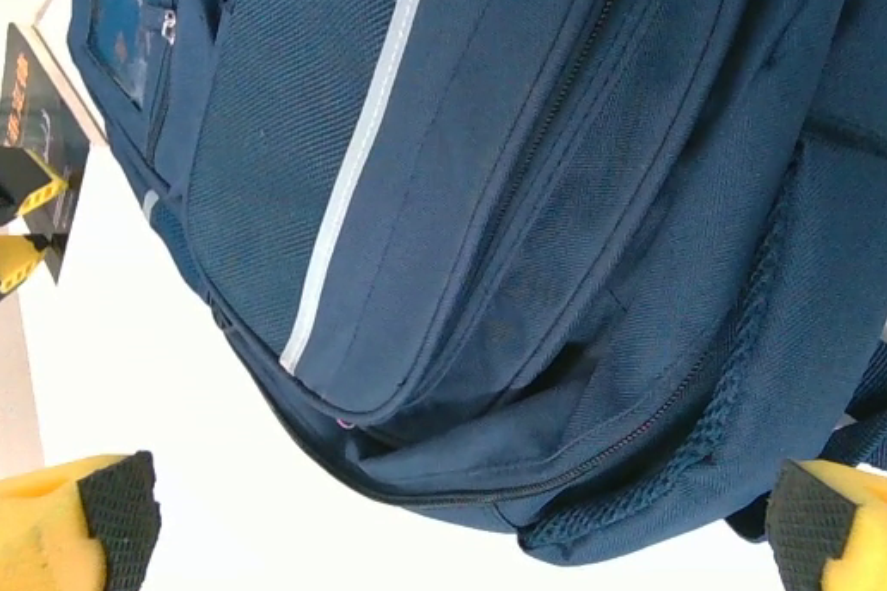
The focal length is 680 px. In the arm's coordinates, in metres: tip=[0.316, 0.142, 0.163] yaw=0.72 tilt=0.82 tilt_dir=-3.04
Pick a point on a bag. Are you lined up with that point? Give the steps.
Bag: at (528, 155)
Spot straight below the gripper: (717, 378)
Error right in the picture ≈ -0.048 m
Error up in the picture ≈ 0.056 m
Picture right, in the arm's axes = (cos(yaw), sin(yaw)) = (cos(0.72), sin(0.72)) = (0.752, 0.659)
Picture up, in the arm's axes = (-sin(yaw), cos(yaw)) = (-0.659, 0.752)
Move = error right × picture right + error up × picture up = -0.048 × (0.752, 0.659) + 0.056 × (-0.659, 0.752) = (-0.073, 0.010) m
New position = tip + move = (0.316, 0.142) + (-0.073, 0.010) = (0.243, 0.152) m
Length of the move = √((-0.073)² + 0.010²) = 0.074 m
Lined up (within 0.02 m)? 0.074 ≥ 0.02, so no
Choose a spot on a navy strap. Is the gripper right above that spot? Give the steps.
Navy strap: at (882, 404)
Spot straight below the gripper: (717, 378)
Error right in the picture ≈ 0.029 m
Error up in the picture ≈ -0.009 m
Picture right, in the arm's axes = (cos(yaw), sin(yaw)) = (cos(0.72), sin(0.72)) = (0.752, 0.659)
Picture up, in the arm's axes = (-sin(yaw), cos(yaw)) = (-0.659, 0.752)
Move = error right × picture right + error up × picture up = 0.029 × (0.752, 0.659) + (-0.009) × (-0.659, 0.752) = (0.028, 0.012) m
New position = tip + move = (0.316, 0.142) + (0.028, 0.012) = (0.344, 0.154) m
Length of the move = √(0.028² + 0.012²) = 0.030 m
Lined up (within 0.02 m)? 0.030 ≥ 0.02, so no
